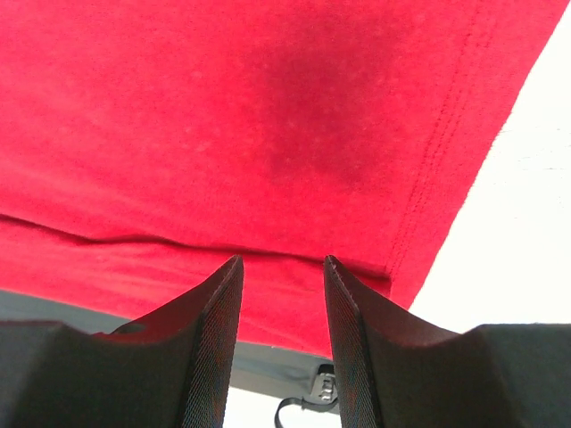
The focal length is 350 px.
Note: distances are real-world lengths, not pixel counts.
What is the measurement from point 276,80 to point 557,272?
0.565 feet

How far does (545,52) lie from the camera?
0.375 feet

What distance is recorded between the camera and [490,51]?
0.117m

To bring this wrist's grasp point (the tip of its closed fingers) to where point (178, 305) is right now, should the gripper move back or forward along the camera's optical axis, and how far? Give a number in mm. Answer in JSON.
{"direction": "back", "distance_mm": 57}

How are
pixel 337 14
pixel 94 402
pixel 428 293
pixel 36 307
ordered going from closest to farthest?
pixel 94 402
pixel 337 14
pixel 428 293
pixel 36 307

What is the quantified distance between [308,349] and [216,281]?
0.179 metres

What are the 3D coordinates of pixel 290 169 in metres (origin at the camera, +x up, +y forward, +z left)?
(0.023, 0.166, -0.002)

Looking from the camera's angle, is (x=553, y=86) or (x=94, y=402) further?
(x=553, y=86)

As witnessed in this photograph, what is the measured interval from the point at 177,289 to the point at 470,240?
7.64 inches

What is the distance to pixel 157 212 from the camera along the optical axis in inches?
8.05

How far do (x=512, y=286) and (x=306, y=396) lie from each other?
24.4 centimetres

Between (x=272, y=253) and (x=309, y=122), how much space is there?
92 millimetres

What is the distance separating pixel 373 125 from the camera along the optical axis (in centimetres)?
14.3

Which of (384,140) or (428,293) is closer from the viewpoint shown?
(384,140)

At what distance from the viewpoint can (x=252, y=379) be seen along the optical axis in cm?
36.9

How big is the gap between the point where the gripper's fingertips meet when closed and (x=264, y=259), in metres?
0.067

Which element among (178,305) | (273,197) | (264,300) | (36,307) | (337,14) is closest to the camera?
(178,305)

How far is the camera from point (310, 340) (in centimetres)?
25.8

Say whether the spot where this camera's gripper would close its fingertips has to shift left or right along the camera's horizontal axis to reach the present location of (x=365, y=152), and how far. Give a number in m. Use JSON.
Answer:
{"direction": "right", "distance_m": 0.036}

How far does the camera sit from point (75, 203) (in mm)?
214

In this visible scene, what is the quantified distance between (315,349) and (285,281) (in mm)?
77

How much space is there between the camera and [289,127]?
0.150 m

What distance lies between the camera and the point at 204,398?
0.081 meters

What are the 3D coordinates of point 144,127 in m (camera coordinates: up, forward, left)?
(0.042, 0.164, 0.067)

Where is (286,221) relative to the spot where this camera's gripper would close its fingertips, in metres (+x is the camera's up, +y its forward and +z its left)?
(0.017, 0.042, -0.002)

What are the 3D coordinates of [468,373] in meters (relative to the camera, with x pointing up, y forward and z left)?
(-0.017, 0.037, -0.020)

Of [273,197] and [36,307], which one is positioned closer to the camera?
[273,197]
